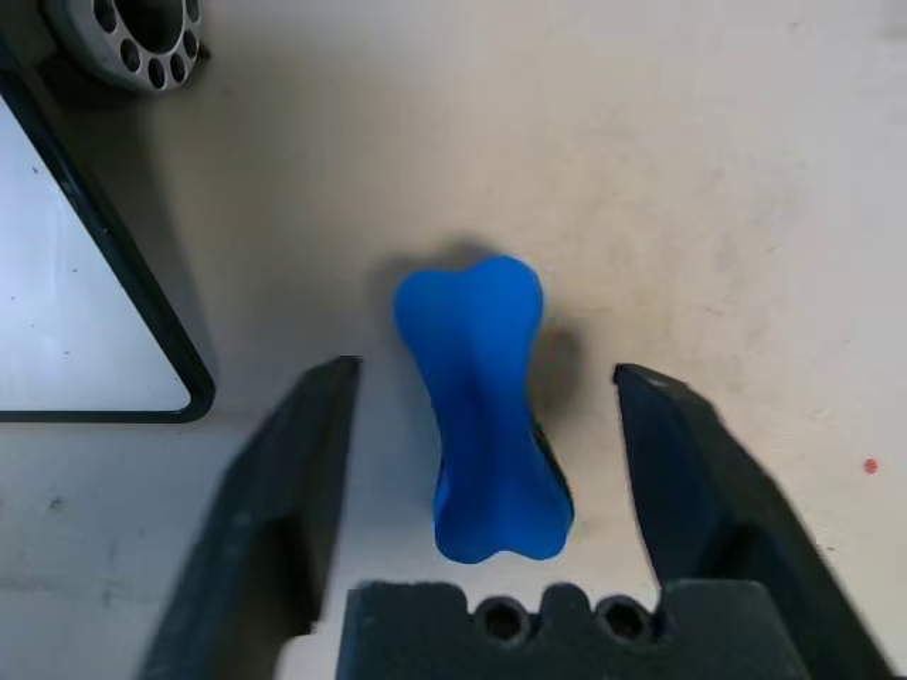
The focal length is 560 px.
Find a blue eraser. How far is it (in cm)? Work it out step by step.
Location: (468, 325)
Endpoints: (464, 271), (504, 550)
Size in pixels = sqrt((504 - 464)**2 + (550 - 271)**2) = 282 px
Real size ~ 6.3 cm
Distance = focal length * real size / size in pixels = 560 * 6.3 / 282 = 12.5 cm
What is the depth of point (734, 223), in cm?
13.4
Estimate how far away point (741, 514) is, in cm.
7.3
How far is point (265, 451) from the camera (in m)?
0.08
